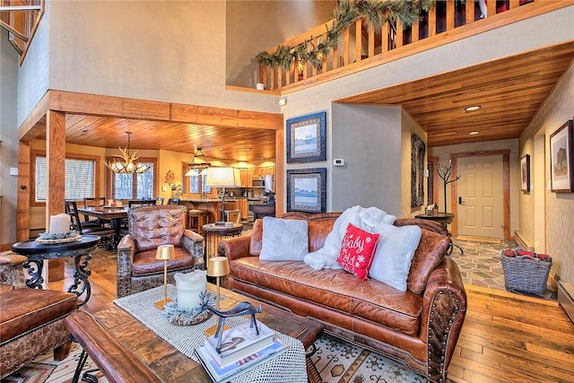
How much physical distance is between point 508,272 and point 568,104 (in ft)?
6.23

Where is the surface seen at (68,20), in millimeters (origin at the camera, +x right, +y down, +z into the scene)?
(-2673, -2097, 3359)

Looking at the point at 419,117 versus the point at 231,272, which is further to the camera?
the point at 419,117

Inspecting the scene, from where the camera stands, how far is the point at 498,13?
2.53 m

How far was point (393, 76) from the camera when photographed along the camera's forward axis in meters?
3.19

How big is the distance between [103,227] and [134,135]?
205 cm

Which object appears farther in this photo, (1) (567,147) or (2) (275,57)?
(2) (275,57)

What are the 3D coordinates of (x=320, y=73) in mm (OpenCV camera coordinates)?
(488, -1703, 3979)

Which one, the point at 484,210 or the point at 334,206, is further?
the point at 484,210

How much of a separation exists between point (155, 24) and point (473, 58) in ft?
13.1

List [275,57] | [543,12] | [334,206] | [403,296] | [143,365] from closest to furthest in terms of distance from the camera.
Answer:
1. [143,365]
2. [403,296]
3. [543,12]
4. [334,206]
5. [275,57]

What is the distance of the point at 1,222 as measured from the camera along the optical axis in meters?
5.40

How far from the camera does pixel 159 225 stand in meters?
3.35

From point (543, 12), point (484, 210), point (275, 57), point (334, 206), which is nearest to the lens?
point (543, 12)

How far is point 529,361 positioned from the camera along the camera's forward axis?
1.91 meters

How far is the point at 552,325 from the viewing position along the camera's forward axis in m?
2.41

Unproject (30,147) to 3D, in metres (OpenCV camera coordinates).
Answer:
(-5.68, -0.98, 6.09)

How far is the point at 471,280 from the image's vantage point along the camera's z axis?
3.60m

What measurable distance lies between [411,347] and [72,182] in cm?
832

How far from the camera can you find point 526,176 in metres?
5.11

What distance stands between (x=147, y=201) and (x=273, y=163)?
5.17 m

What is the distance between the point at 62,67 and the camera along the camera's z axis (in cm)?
336

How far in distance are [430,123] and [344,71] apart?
2.24m
